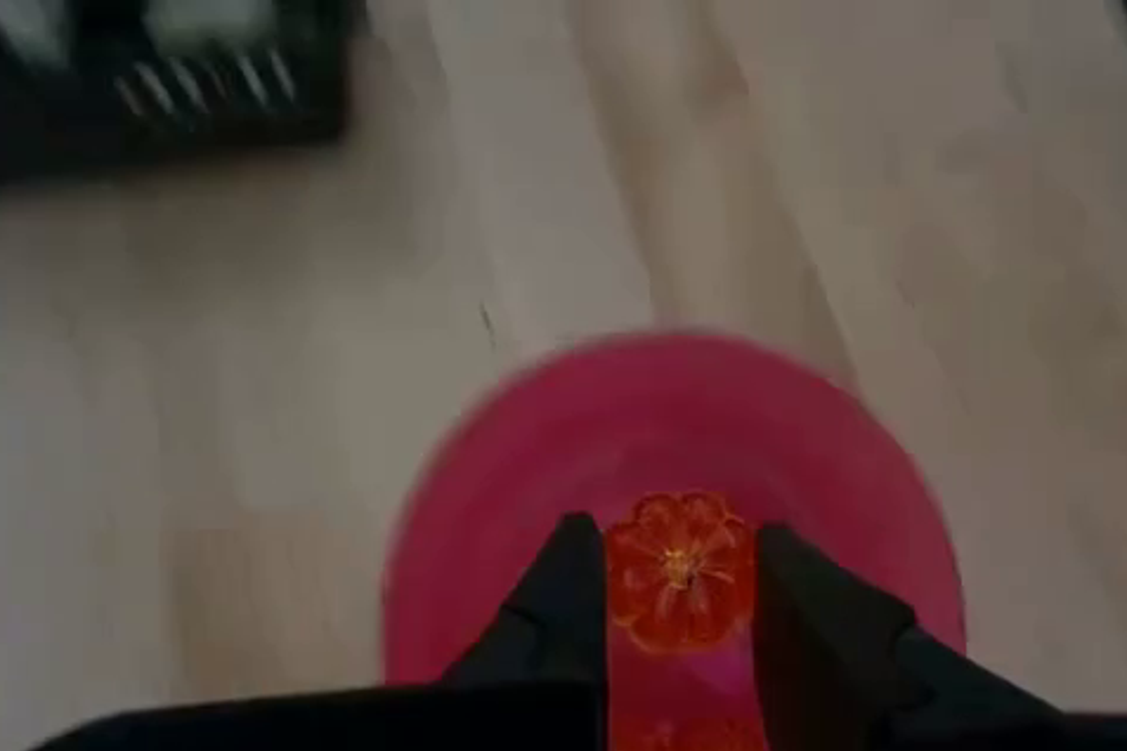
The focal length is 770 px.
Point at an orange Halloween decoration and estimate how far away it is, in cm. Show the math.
Location: (679, 546)
Endpoints: (679, 494), (679, 650)
Size in pixels = 650 - 494 = 156 px
True size ≈ 2.2 cm
Depth = focal length * true size / size in pixels = 770 * 2.2 / 156 = 10.9 cm
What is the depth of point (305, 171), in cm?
22.3
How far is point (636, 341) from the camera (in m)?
0.211
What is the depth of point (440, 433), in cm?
20.6
